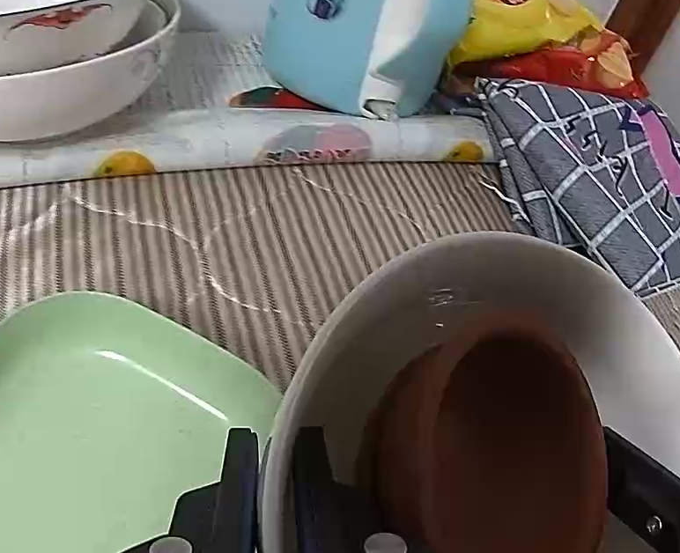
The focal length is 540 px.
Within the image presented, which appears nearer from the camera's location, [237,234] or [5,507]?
[5,507]

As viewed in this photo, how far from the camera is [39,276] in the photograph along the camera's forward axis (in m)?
0.25

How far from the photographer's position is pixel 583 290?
13.5cm

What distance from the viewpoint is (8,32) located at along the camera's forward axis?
0.727 feet

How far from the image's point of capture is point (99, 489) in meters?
0.19

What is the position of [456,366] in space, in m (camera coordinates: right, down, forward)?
(0.025, 0.019, 0.113)

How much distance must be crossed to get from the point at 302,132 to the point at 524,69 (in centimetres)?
25.9

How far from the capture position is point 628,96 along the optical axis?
432mm

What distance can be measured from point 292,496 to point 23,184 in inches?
10.89

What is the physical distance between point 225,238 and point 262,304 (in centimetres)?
4.8

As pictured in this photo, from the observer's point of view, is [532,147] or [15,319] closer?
[15,319]

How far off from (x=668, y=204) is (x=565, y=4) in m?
0.21

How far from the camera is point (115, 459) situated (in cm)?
19.9

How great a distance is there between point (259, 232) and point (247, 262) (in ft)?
0.08

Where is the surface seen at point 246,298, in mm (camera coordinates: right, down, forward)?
(-49, 11, 283)

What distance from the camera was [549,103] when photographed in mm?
390

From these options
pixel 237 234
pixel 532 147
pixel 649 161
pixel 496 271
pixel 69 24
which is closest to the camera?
pixel 496 271

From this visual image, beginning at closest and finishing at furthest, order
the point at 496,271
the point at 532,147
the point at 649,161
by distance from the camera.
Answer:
the point at 496,271 → the point at 532,147 → the point at 649,161

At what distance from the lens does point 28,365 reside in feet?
0.65

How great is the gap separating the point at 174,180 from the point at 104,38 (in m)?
0.10

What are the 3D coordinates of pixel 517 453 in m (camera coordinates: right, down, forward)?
(0.046, 0.044, 0.126)

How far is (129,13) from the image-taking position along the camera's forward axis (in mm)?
274

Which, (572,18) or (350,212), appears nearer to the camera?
(350,212)
